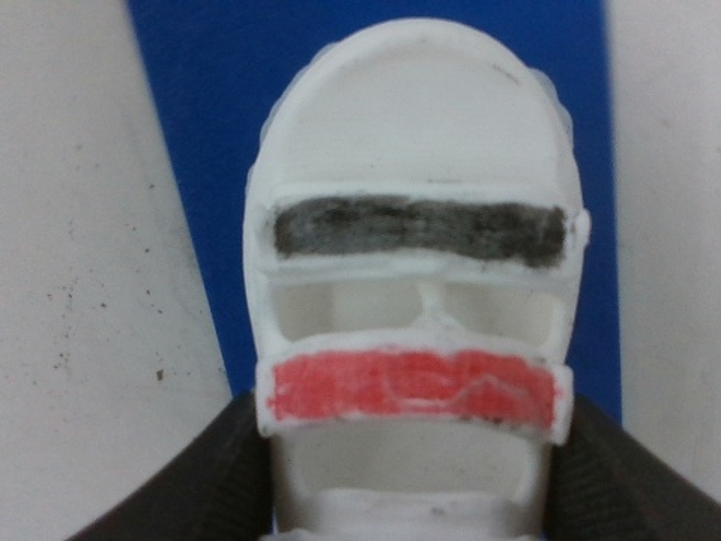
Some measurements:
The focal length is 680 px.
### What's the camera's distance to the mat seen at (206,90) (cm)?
~14.8 centimeters.

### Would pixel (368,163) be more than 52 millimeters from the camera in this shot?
Yes.

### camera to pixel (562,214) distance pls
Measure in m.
~0.095 meters.

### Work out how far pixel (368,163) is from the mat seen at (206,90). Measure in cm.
~6.9 centimeters.

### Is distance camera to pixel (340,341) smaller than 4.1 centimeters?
No.

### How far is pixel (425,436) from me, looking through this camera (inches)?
~3.6 inches.

